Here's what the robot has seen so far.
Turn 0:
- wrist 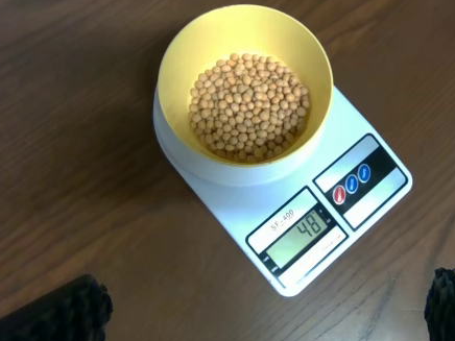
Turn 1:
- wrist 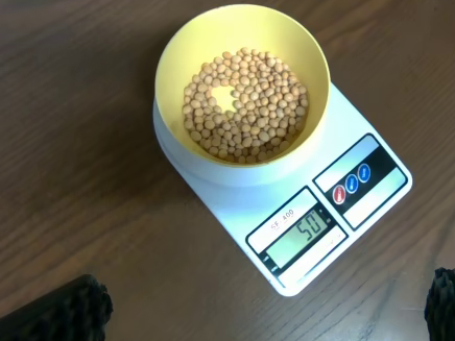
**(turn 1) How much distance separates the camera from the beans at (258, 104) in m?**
It's roughly 0.264 m from the lens.

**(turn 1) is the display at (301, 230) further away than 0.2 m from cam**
yes

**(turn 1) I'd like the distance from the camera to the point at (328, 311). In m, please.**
Around 0.271 m.

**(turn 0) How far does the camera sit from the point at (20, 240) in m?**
About 0.303 m.

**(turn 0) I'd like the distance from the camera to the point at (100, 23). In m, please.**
Roughly 0.347 m.

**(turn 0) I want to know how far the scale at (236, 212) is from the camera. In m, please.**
Estimated at 0.272 m.

